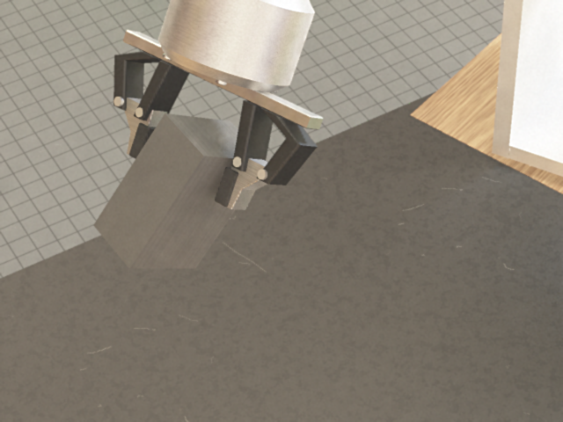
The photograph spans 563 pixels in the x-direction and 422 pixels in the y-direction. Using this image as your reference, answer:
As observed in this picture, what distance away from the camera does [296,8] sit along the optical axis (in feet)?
2.297

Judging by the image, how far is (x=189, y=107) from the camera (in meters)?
2.313

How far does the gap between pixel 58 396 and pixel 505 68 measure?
402mm

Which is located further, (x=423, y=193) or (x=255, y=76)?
(x=423, y=193)

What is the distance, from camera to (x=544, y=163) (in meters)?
1.219

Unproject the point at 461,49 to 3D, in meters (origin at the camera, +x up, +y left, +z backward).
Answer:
(0.241, -0.268, -2.380)

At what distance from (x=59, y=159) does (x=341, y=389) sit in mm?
1230

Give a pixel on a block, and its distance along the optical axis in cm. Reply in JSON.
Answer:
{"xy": [171, 195], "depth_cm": 71.2}

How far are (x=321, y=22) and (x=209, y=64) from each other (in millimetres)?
1757

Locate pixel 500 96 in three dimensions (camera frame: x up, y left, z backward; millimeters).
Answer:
(86, -164, -1194)

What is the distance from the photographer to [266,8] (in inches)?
27.20

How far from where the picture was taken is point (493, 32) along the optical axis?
7.886 feet

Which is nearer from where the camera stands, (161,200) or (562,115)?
(161,200)

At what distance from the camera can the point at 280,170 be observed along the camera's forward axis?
2.289 feet

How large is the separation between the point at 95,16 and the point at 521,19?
1.417 metres

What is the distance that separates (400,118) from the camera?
127.0cm

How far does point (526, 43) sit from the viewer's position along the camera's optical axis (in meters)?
1.168

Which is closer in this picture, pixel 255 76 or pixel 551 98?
pixel 255 76
